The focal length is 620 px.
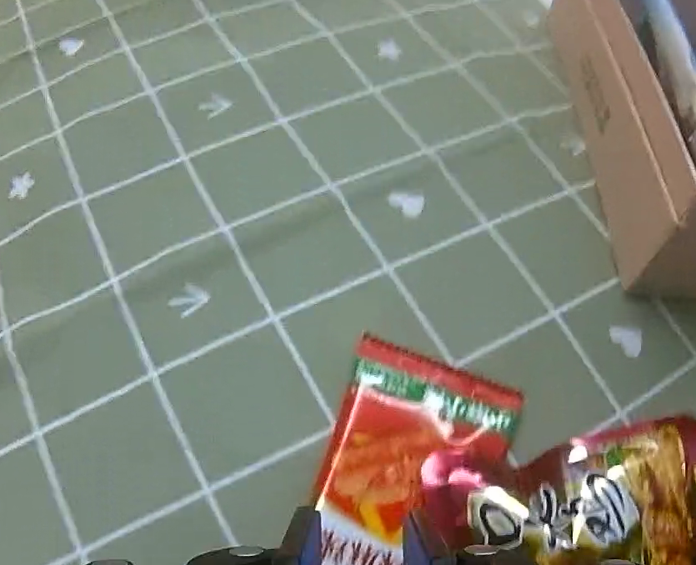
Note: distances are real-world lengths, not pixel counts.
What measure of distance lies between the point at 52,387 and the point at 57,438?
0.068 ft

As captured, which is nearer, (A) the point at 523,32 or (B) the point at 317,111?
(B) the point at 317,111

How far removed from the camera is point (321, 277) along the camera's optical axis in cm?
24.8

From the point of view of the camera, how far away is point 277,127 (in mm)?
290

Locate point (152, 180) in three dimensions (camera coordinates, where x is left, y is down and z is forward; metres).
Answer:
(0.087, -0.048, 0.270)

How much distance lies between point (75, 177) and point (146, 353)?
0.102 m

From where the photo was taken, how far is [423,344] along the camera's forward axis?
235 mm

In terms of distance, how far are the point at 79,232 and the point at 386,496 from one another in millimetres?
170

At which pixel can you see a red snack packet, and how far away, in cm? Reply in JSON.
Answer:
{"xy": [397, 481], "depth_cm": 19.8}

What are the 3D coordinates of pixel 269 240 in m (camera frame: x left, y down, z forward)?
(0.032, -0.018, 0.256)

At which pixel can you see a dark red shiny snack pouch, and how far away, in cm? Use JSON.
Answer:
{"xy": [613, 499], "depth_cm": 19.1}

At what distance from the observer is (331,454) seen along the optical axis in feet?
0.665

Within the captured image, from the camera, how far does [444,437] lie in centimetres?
20.9

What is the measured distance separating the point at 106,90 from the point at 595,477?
11.46 inches

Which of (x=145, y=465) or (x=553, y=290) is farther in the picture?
(x=553, y=290)

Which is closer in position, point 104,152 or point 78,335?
point 78,335

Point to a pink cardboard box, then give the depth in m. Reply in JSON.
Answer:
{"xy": [645, 174], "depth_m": 0.235}

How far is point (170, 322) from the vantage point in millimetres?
234

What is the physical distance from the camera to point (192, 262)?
248 mm

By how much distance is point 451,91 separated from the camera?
12.26 inches
